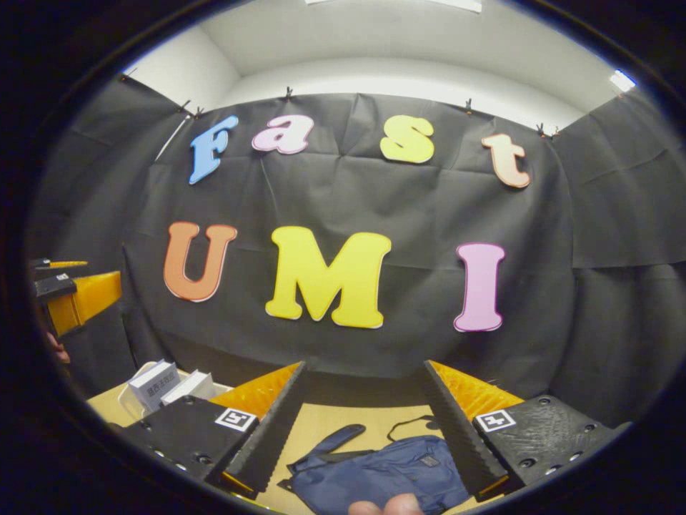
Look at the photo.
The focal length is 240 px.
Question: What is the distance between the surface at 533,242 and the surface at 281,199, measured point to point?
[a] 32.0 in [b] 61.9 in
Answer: [a]

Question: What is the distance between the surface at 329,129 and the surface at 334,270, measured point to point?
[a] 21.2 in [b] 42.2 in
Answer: [a]

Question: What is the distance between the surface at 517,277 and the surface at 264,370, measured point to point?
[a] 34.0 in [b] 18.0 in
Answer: [a]

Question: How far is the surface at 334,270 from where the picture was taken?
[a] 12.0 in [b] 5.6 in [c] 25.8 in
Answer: [c]

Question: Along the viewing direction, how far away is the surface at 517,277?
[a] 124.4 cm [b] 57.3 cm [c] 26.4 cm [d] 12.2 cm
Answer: [b]

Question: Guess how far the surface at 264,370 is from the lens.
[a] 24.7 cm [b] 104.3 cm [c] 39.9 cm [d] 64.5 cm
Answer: [d]

